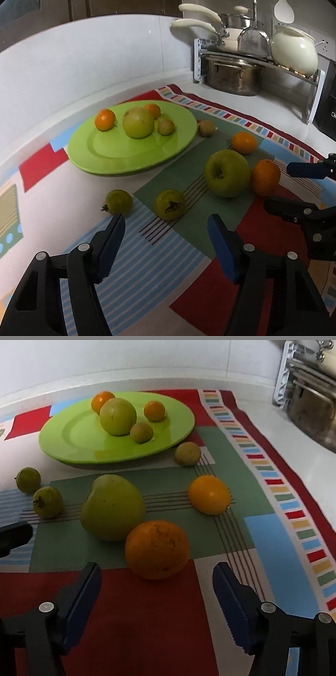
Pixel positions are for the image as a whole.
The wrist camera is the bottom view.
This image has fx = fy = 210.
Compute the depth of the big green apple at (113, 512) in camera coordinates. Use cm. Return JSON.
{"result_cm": 13.7}
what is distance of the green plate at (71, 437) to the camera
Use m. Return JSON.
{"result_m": 0.260}
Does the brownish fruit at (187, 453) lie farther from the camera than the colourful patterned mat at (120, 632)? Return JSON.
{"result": true}
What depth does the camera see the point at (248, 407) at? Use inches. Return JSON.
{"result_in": 14.8}
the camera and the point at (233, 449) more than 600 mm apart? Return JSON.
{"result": false}
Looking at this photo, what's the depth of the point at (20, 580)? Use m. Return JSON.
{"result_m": 0.132}
